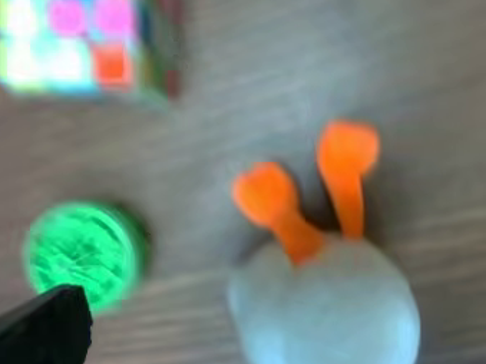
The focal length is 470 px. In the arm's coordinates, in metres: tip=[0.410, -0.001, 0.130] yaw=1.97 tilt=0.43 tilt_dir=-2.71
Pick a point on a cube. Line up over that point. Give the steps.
Cube: pixel (86, 9)
Going straight down, the gripper lands at: (305, 226)
Error right in the picture ≈ -0.087 m
Error up in the picture ≈ 0.087 m
Picture right, in the arm's axes = (cos(yaw), sin(yaw)) = (cos(1.97), sin(1.97)) = (-0.389, 0.921)
Picture up, in the arm's axes = (-sin(yaw), cos(yaw)) = (-0.921, -0.389)
Move = error right · picture right + error up · picture up = -0.087 · (-0.389, 0.921) + 0.087 · (-0.921, -0.389) = (-0.046, -0.114) m
Goal = tip + move = (0.410, -0.001) + (-0.046, -0.114) = (0.364, -0.115) m
Length of the move = √((-0.046)² + (-0.114)²) = 0.123 m
Lined up to begin with (within 0.02 m)? 0.123 ≥ 0.02, so no
